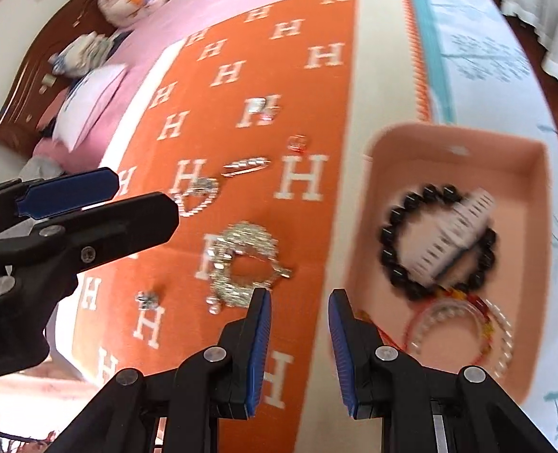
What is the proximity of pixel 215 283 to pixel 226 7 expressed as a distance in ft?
3.378

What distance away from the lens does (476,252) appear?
0.173m

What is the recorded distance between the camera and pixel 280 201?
26.8 cm

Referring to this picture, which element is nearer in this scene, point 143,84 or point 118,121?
point 143,84

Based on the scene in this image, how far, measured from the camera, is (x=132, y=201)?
0.092m

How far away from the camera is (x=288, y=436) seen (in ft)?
0.622

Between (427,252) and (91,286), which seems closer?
(427,252)

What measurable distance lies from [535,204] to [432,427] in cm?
18.9

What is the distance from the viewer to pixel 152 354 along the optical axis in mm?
275

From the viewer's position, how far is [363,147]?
0.250m

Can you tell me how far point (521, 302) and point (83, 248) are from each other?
0.244m

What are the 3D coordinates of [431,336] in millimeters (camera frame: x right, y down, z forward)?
(105, 77, 173)

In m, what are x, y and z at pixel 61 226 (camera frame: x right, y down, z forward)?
(-0.065, 0.000, 0.069)

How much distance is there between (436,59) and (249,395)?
13.41 inches

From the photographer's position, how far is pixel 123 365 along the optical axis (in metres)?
0.289

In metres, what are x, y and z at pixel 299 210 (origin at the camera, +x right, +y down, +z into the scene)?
(0.018, -0.014, 0.255)

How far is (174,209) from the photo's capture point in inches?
4.13

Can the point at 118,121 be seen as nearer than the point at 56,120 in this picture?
Yes

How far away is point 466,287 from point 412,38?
11.40 inches

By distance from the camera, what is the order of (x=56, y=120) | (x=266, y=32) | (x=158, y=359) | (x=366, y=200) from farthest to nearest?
(x=56, y=120)
(x=266, y=32)
(x=158, y=359)
(x=366, y=200)

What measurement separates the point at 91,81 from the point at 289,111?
1079 millimetres

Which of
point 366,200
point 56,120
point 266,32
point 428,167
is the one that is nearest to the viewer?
point 366,200

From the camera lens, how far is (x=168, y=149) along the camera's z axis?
381 mm
